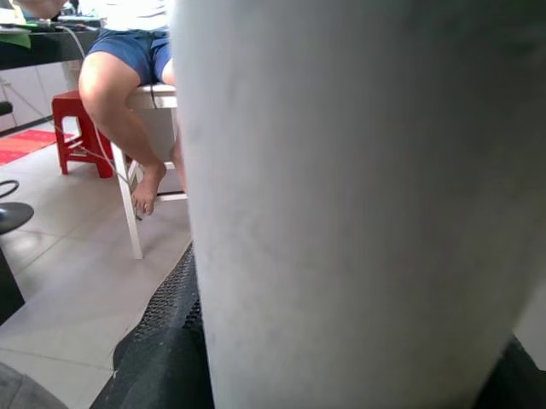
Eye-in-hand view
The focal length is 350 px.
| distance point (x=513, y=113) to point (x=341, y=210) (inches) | 1 |
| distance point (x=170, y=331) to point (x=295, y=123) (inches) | 2 |
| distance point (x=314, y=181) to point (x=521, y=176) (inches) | 1 |
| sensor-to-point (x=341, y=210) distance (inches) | 2 |
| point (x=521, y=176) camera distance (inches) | 2 |
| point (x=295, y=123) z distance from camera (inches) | 2 |
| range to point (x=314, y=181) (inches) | 2 |
